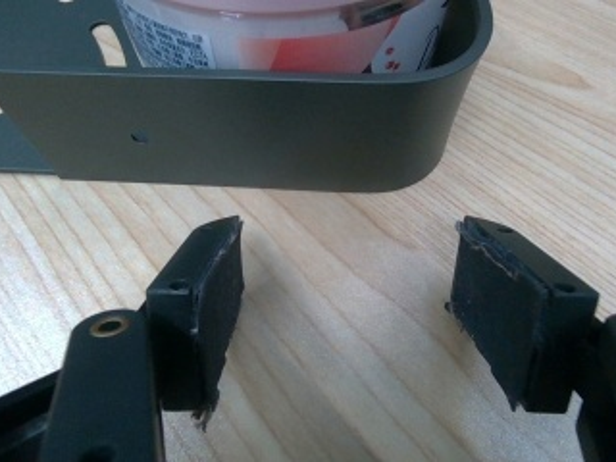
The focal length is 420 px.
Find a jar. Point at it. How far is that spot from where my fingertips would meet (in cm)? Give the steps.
Where the fingertips would meet: pixel (340, 255), depth ≈ 11.2 cm
Jar: pixel (308, 35), depth ≈ 8.7 cm
Forward = object depth − fingertip depth = 8.7 − 11.2 = -2.5 cm
Right of the fingertips ≈ -0.8 cm
Down from the fingertips ≈ -4.7 cm
Straight-line distance = √(forward² + right² + down²) = √((-2.5)² + (-0.8)² + (-4.7)²) = 5.4 cm
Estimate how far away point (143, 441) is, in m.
0.044
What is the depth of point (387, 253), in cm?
11.5
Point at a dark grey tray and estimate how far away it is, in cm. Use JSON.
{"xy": [330, 131], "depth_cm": 10.3}
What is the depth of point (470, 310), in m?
0.085
